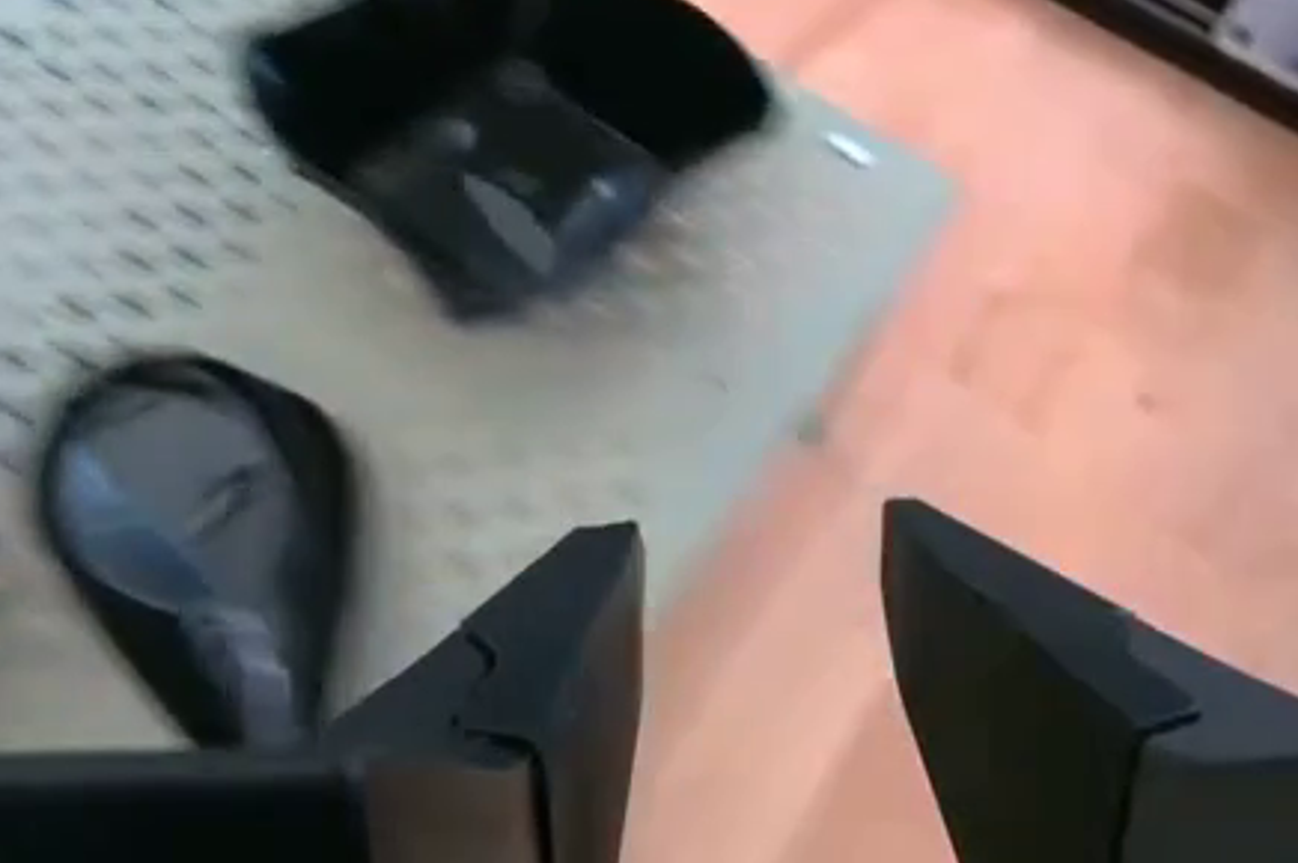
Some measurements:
How wide is the teardrop, so I know how far to open the claw? [millimeters] No need to be exact. -> 50
Could you estimate how far the teardrop is from the camera? [millimeters] No need to be exact. -> 169
